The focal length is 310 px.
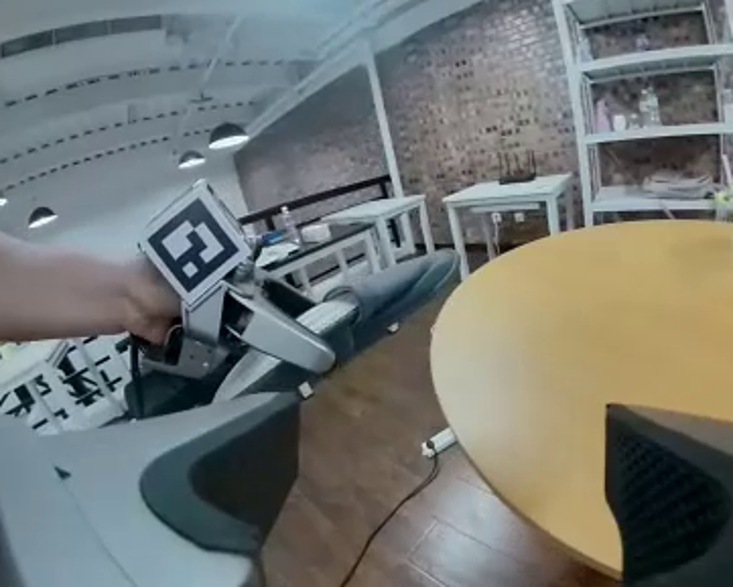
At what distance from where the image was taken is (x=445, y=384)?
56.0 centimetres

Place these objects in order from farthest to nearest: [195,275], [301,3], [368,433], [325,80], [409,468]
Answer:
1. [325,80]
2. [301,3]
3. [368,433]
4. [409,468]
5. [195,275]

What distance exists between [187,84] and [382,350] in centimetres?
595.1

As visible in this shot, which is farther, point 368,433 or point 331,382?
point 331,382

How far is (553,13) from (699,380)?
129.38 inches

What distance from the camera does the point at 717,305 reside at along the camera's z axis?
1.224 ft

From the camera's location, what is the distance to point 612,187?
195.1cm

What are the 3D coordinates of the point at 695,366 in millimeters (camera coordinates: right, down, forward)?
(521, 143, 316)

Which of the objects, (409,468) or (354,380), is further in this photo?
(354,380)

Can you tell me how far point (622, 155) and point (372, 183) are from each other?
10.746ft

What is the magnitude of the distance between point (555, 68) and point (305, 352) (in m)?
3.252

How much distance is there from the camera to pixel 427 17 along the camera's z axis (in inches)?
109.52

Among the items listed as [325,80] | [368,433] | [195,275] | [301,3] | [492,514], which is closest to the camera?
[195,275]

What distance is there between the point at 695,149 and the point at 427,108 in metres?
3.019

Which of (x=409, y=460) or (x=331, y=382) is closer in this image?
(x=409, y=460)

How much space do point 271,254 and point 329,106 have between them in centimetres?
395.8

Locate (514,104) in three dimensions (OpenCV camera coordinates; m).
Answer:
(1.427, -1.939, 2.500)

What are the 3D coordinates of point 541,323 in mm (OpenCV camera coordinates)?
(378, 76, 599)

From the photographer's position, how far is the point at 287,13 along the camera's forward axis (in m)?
2.873

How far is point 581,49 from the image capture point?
1.500m

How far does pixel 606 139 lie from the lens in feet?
4.860

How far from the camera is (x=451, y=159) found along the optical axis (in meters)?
3.422

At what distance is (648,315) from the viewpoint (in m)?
0.462
